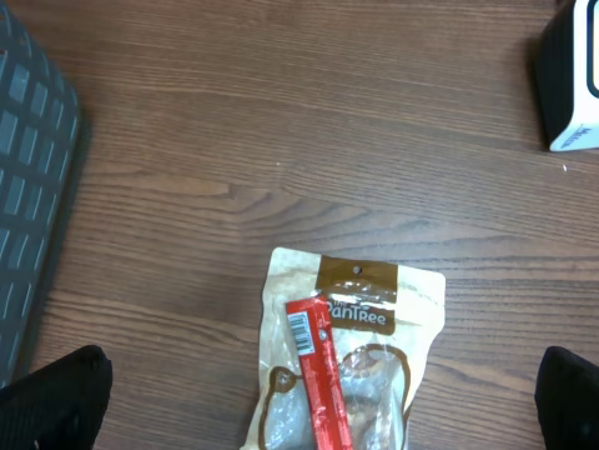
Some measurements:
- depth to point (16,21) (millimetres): 274
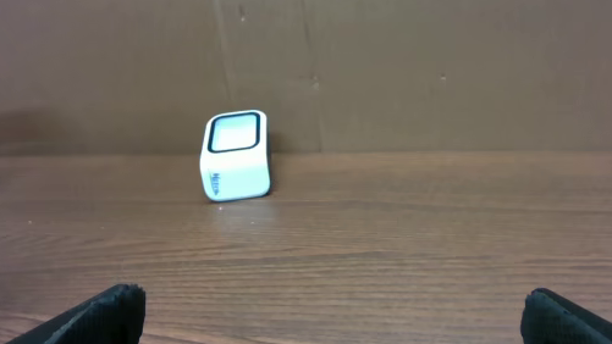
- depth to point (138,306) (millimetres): 98
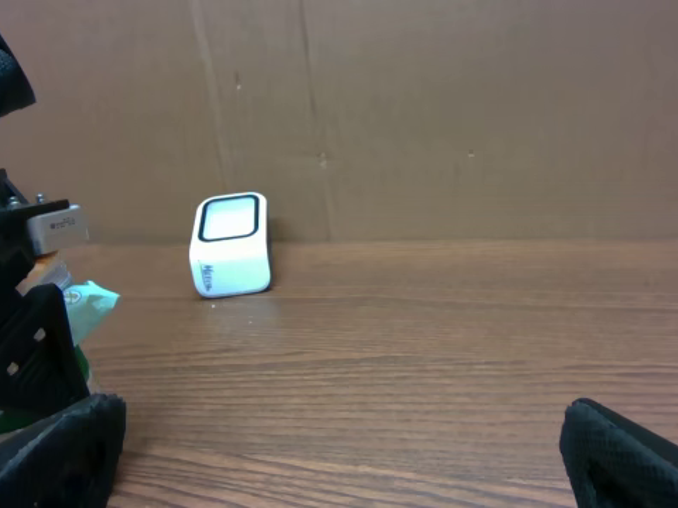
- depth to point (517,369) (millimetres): 376
